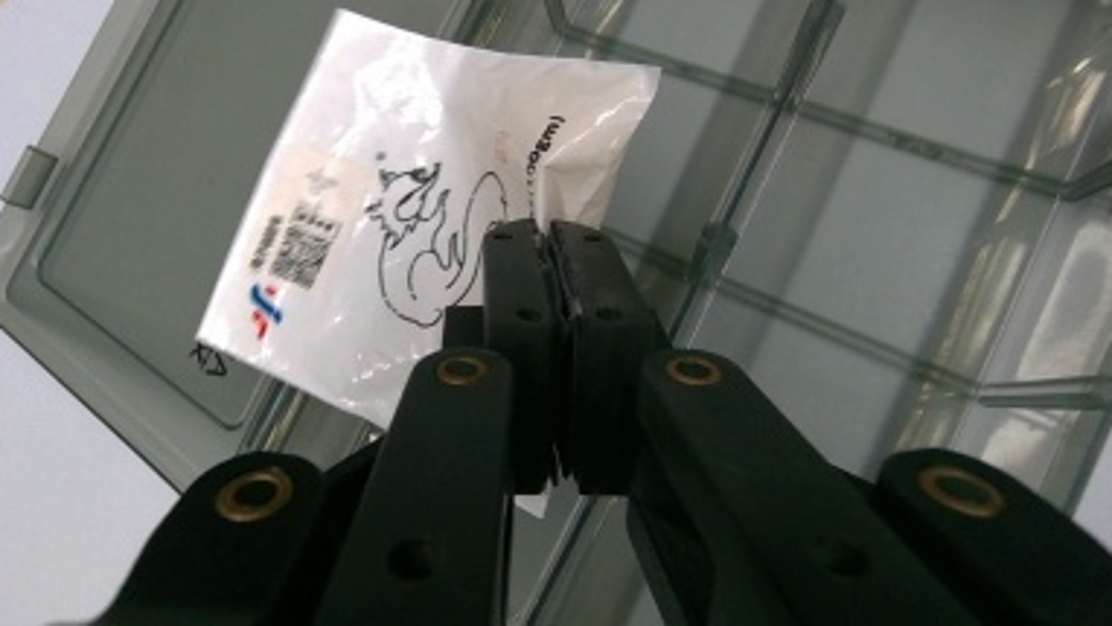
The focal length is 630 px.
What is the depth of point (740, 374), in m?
0.074
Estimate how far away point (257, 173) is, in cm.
18.6
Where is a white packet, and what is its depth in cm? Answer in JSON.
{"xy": [446, 138], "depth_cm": 11.1}
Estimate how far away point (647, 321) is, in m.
0.081
